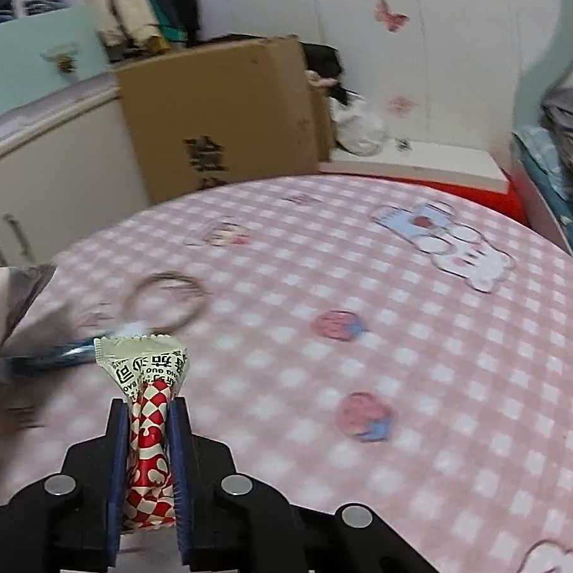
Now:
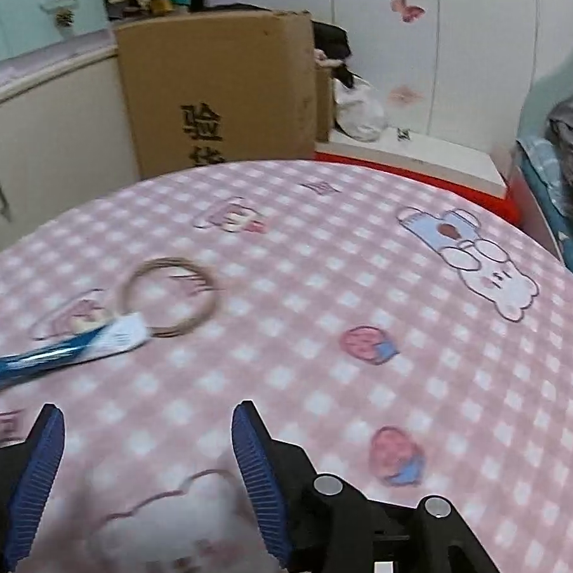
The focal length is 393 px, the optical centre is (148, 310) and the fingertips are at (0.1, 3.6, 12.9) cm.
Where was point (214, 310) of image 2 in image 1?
[202, 311]
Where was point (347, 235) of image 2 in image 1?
[324, 237]
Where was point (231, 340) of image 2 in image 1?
[216, 333]
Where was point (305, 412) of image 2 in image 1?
[280, 386]
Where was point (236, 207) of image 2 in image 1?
[224, 225]
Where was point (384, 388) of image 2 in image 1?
[354, 360]
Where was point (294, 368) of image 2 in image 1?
[270, 351]
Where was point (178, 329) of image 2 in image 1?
[171, 327]
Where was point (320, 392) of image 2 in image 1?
[294, 368]
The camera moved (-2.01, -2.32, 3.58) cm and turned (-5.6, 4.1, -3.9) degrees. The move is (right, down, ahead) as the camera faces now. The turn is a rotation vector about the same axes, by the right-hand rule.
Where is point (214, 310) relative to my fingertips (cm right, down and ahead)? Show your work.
Same point in image 1: (202, 311)
Lens distortion: small
Corrected for the turn = (202, 311) rotated by (5.6, -4.1, 3.9) degrees = (175, 275)
Parallax in x = 175 − 214 = -39 px
Pixels from centre = 175 − 148 = 27 px
Depth = (focal length × move right − pixels from centre × move ahead) / parallax = (393 × (-2.01) − 27 × 3.58) / (-39) = (-789.93 − 96.66) / (-39) = -886.59 / (-39) = 22.7 cm
Right of the camera = (x − centre x) × depth / focal length = (214 − 148) × 22.7 / 393 = 3.8 cm
Down from the camera = (y − centre y) × depth / focal length = (310 − 310) × 22.7 / 393 = 0.0 cm
From the fingertips = (right, down, depth) − fingertips = (3.8, 0.0, 22.7) − (0.1, 3.6, 12.9) = (3.7, -3.6, 9.8) cm
Would closing now pinch that exact spot? no
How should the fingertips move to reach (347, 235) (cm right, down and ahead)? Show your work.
Same point in image 1: (324, 237)
Lens distortion: too large to triangulate
Estimated depth ≈ 25.5 cm
Right of the camera ≈ 14.5 cm
Down from the camera ≈ -5.4 cm
From the fingertips = (right, down, depth) − fingertips = (14.5, -5.4, 25.5) − (0.1, 3.6, 12.9) = (14.4, -9.0, 12.6) cm
Would closing now pinch that exact spot? no
